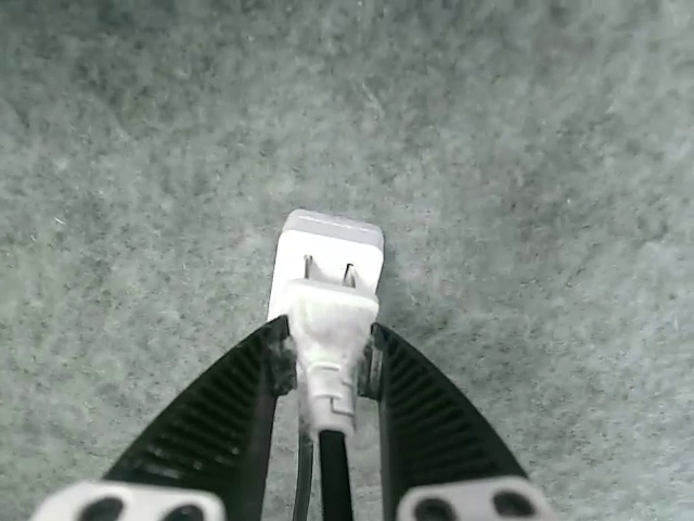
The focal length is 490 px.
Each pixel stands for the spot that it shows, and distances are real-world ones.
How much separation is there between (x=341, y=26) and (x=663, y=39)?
0.296ft

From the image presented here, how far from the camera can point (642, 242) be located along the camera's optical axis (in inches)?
6.44

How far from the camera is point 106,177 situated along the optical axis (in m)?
0.15

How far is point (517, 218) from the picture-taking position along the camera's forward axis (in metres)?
0.16

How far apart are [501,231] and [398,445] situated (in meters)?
0.09

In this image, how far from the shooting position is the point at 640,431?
0.20 m

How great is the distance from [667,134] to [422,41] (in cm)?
8.0

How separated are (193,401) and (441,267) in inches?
3.87

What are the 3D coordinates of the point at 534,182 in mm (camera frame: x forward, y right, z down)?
(155, 60, -23)

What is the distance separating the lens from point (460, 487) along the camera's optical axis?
3.07 inches

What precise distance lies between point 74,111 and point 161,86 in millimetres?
27

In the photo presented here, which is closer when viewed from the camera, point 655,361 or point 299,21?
point 299,21

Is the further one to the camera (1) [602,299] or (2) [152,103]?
(1) [602,299]

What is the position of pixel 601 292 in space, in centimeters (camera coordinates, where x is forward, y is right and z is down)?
(17.2, 9.0, 1.3)

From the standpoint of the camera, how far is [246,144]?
0.484 feet

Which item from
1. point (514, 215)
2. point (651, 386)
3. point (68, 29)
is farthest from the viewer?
point (651, 386)

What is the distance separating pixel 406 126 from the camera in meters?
0.15

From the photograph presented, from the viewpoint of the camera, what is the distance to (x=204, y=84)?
0.14 meters

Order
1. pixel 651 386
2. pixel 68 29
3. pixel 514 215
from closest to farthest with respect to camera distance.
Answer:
1. pixel 68 29
2. pixel 514 215
3. pixel 651 386

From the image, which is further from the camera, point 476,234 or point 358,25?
point 476,234

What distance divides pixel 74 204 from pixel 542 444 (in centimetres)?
19.8

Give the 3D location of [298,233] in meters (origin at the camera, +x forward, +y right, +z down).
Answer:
(0.139, -0.012, -0.006)

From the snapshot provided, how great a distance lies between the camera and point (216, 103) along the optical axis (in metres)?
0.14
